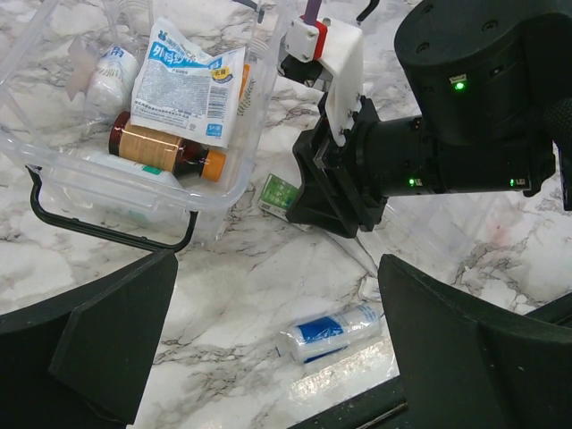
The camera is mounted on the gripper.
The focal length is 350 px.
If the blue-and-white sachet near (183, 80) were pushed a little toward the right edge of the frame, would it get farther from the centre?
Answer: No.
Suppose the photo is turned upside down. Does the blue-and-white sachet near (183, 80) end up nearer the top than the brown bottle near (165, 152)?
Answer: No.
